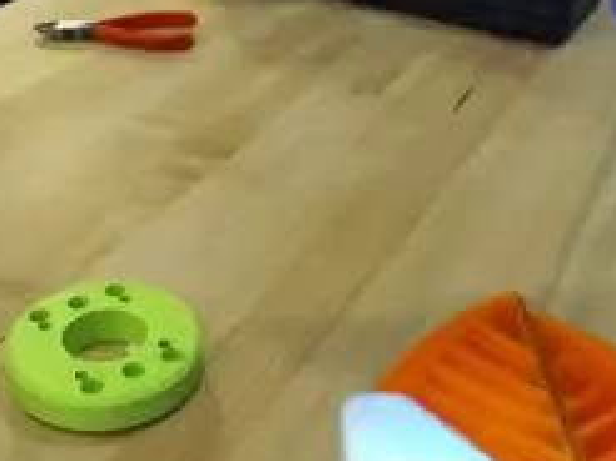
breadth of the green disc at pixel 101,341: 8.5 cm
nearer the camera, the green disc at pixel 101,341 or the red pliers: The green disc
